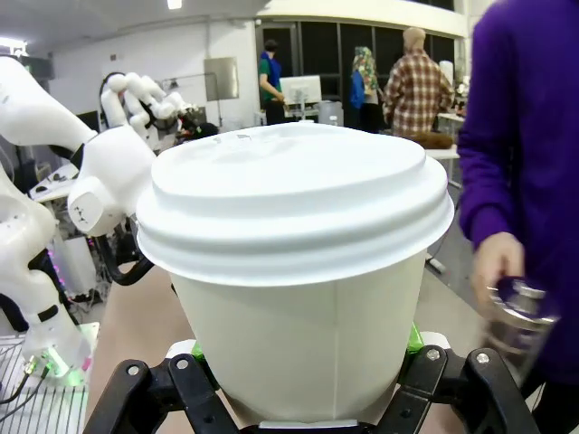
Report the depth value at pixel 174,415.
Pixel 174,415 sits 0.427 m from the camera.

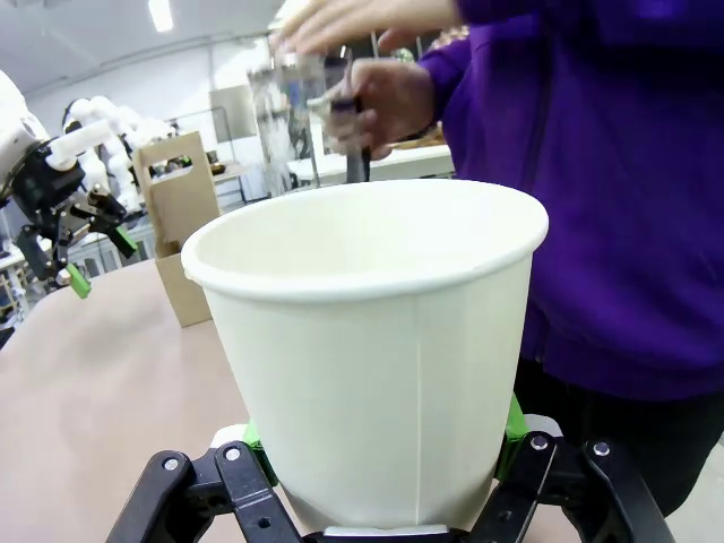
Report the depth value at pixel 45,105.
Pixel 45,105 sits 4.536 m from the camera.

